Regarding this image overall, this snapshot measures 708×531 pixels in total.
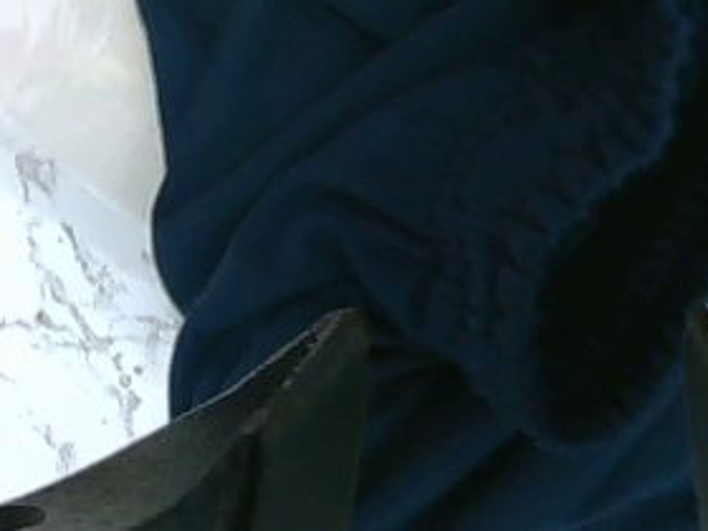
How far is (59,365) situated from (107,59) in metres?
0.107

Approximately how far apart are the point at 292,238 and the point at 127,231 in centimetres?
10.8

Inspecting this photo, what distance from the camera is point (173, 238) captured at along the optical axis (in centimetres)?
22.6

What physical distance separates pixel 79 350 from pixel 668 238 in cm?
20.0

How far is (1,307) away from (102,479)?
9.16 inches

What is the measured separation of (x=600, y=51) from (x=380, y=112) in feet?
0.147

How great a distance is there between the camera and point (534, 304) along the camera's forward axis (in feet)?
0.490

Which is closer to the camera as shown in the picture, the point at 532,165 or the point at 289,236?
the point at 532,165

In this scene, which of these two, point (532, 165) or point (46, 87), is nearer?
point (532, 165)

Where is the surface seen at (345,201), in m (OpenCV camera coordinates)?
(-0.001, -0.013, 0.194)

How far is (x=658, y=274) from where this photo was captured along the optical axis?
0.158 m

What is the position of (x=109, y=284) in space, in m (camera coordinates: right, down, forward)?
(-0.068, 0.005, 0.300)

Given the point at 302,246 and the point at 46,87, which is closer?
the point at 302,246

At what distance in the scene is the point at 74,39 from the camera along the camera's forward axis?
240 mm

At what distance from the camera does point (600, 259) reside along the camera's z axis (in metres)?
0.161

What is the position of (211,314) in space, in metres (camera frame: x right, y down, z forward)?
(-0.028, 0.010, 0.213)

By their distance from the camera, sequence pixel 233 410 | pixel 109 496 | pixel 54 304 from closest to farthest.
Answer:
pixel 109 496 < pixel 233 410 < pixel 54 304

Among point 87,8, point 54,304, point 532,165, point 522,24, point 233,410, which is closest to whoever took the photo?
point 233,410

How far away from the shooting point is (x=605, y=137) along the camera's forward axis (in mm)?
148

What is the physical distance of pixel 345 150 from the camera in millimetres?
191

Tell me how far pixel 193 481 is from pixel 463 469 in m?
0.112

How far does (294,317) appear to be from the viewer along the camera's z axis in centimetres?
20.3

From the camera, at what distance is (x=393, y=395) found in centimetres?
20.2
